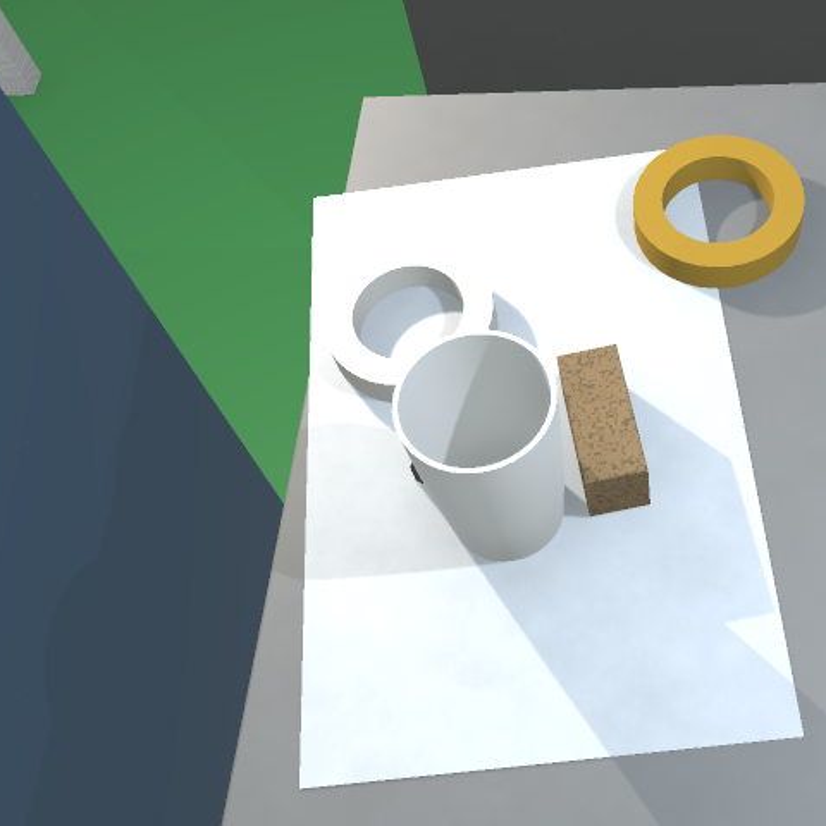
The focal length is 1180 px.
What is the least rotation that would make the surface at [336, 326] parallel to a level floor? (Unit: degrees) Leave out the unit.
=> 0
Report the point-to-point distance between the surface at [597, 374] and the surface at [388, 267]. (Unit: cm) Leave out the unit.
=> 18.2
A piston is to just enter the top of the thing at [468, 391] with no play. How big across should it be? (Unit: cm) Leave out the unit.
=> 8.2
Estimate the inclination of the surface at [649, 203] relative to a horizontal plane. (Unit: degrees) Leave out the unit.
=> 0
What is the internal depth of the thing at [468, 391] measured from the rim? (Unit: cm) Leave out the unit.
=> 12.9
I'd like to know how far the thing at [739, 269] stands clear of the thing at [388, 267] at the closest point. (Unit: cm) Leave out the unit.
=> 10.9
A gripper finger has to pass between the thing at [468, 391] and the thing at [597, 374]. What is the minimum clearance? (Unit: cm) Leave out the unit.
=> 1.0
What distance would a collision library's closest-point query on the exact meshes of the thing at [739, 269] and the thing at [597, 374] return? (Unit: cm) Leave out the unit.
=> 8.9
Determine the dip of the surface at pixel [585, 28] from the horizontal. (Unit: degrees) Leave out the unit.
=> 90
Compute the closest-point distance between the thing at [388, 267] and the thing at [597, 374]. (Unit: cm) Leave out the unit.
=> 5.9
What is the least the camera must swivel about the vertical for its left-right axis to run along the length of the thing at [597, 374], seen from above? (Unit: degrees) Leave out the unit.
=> 83
